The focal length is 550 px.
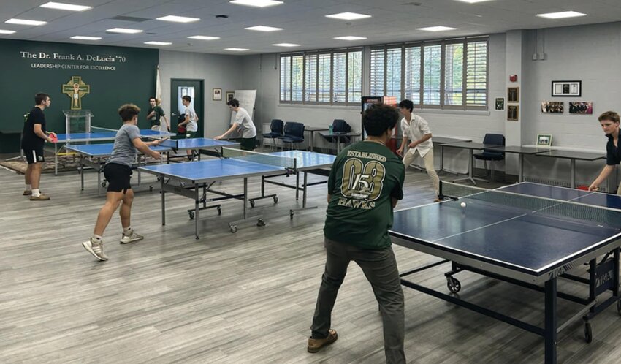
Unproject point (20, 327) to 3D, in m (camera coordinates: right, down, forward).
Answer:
(-2.04, 1.03, 3.88)

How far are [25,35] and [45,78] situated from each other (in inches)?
72.4

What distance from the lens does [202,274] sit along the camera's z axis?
5098 millimetres

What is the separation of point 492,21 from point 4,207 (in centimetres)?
819

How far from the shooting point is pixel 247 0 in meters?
7.69

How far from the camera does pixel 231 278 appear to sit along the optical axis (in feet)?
16.4

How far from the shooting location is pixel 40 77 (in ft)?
46.2

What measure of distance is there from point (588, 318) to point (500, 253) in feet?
3.43

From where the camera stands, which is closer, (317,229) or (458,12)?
(317,229)

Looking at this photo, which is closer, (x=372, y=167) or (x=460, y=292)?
(x=372, y=167)

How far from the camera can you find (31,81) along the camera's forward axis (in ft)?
45.8

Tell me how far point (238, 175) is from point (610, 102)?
681cm

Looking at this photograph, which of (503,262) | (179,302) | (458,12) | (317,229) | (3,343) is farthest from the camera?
(458,12)

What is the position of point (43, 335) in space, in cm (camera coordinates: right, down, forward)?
(-182, 105, 376)

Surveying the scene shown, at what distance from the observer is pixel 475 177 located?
11211 millimetres

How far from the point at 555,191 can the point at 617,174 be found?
17.0 ft

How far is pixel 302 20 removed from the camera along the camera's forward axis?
948 centimetres

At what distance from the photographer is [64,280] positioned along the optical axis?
4910mm

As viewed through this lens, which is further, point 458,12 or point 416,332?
point 458,12

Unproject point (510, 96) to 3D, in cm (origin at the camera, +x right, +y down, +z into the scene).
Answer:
(384, -164, 1059)

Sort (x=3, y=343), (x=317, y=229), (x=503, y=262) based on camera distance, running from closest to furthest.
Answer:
(x=503, y=262), (x=3, y=343), (x=317, y=229)

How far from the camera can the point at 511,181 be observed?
35.5 feet

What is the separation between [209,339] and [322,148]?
11.8 meters
